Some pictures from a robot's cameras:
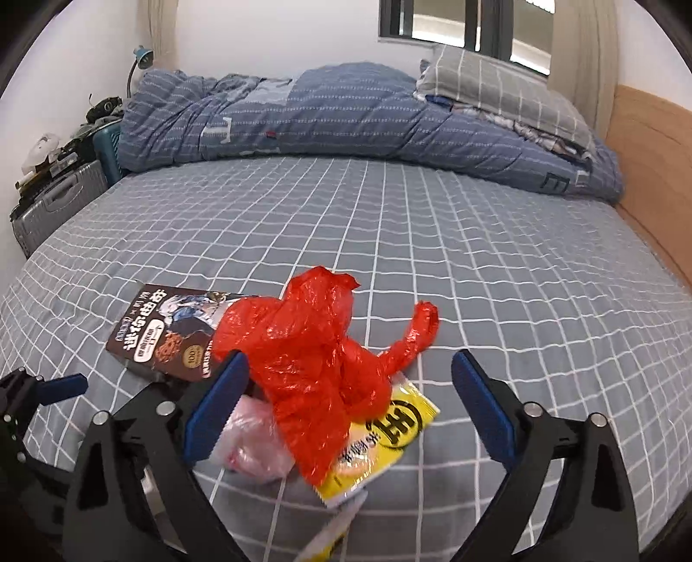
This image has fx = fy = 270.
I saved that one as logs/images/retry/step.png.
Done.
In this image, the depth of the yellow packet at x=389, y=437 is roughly 170 mm.
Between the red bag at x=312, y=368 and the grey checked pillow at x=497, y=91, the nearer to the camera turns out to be the red bag.
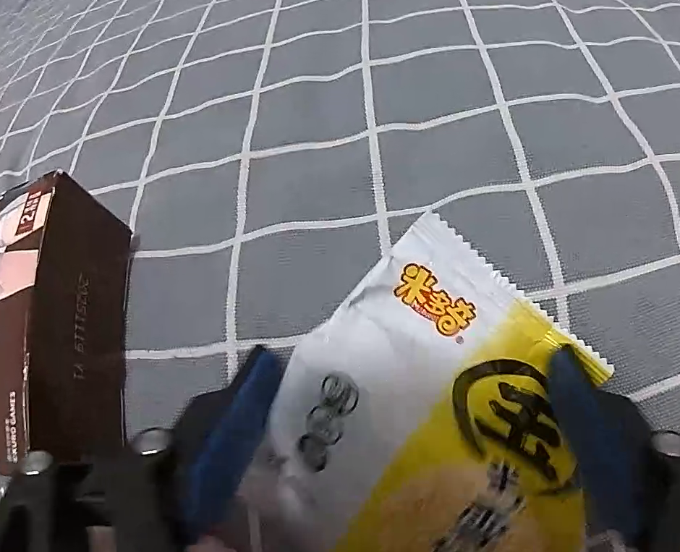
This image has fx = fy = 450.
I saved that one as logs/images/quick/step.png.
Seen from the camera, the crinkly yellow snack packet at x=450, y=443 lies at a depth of 100 mm.
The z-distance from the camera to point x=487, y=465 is 96 mm.
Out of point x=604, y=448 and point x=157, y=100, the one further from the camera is point x=157, y=100.
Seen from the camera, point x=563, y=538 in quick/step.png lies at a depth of 85 mm.
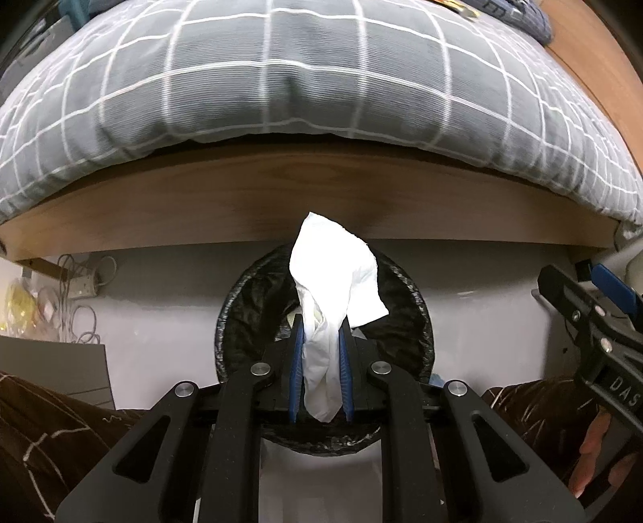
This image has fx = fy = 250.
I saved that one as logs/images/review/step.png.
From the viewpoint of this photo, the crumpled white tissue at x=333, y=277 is 122 mm away.
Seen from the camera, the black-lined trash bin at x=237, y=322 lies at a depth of 312 mm.
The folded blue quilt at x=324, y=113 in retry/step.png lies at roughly 625 mm from the camera.
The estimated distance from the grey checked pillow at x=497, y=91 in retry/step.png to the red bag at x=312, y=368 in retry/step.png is 920 mm.
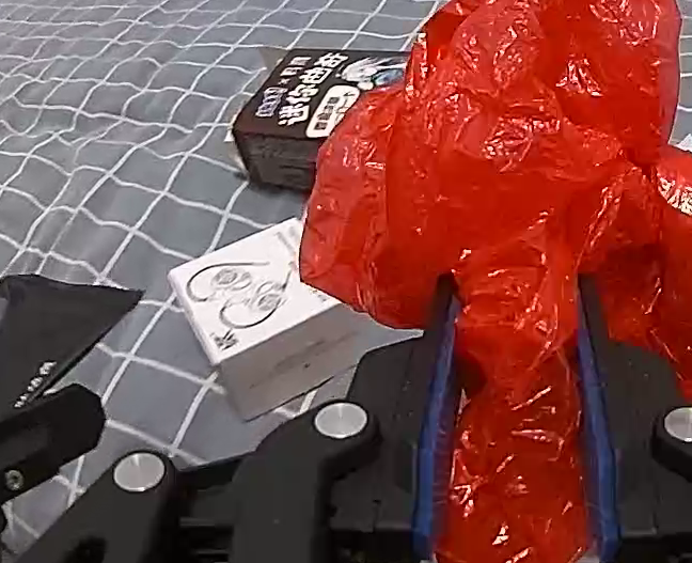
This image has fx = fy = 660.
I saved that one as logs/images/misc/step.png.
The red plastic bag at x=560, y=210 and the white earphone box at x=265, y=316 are 187 mm apart.
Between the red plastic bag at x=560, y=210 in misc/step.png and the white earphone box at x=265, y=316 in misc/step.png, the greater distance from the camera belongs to the white earphone box.
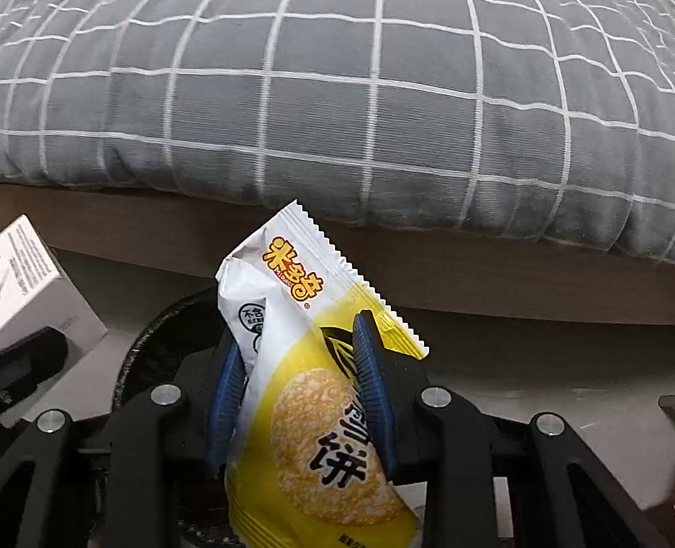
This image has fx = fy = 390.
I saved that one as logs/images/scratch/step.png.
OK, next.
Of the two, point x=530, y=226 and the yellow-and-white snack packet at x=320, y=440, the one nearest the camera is the yellow-and-white snack packet at x=320, y=440.
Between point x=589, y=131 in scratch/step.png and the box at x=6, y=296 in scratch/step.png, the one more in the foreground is the box at x=6, y=296 in scratch/step.png.
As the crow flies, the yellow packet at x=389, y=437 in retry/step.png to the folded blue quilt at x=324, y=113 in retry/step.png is 743 mm.
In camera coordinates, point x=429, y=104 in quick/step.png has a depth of 158 mm.
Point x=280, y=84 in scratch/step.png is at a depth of 159 mm.
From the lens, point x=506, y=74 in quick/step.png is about 157 mm away.
